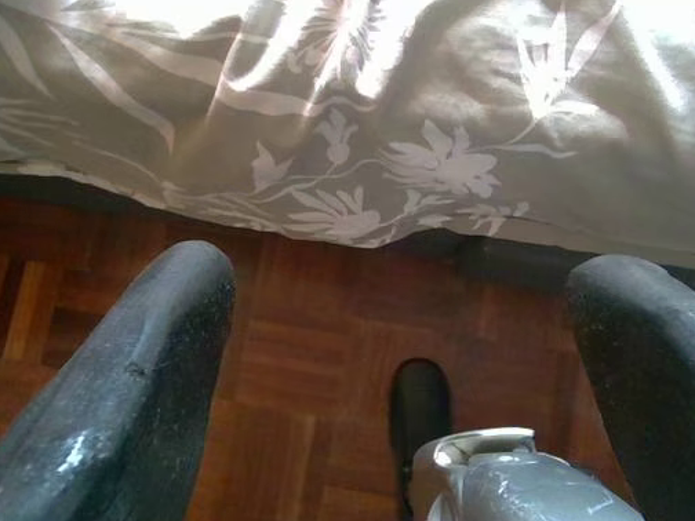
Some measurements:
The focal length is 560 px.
(1) Between pixel (x=429, y=201) and pixel (x=568, y=174), what's the distance, in m?
Solution: 0.104 metres
(2) How far is it from pixel (x=79, y=65) over to pixel (x=152, y=200), in m?
Solution: 0.148 metres
(3) What depth does the camera see pixel (x=568, y=174) at, in m?
Solution: 0.324 metres
(4) Given pixel (x=429, y=201) and pixel (x=585, y=93), return the one closer to the camera.
Solution: pixel (x=585, y=93)
